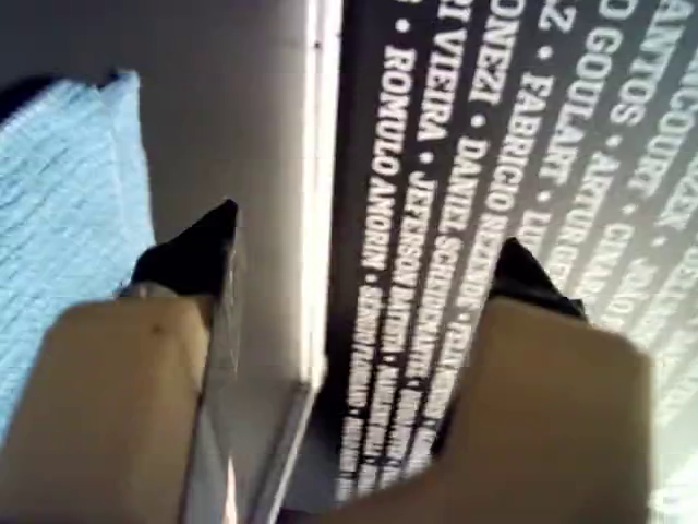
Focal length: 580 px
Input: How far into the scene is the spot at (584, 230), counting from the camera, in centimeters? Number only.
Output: 64.0
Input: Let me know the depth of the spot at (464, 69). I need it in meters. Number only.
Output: 0.546
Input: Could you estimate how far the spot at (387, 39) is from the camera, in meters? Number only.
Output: 0.545
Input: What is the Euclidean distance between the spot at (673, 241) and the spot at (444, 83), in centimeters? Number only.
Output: 31.0
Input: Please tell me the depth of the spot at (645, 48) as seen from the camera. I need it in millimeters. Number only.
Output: 494
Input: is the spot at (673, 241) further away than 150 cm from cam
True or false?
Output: False.
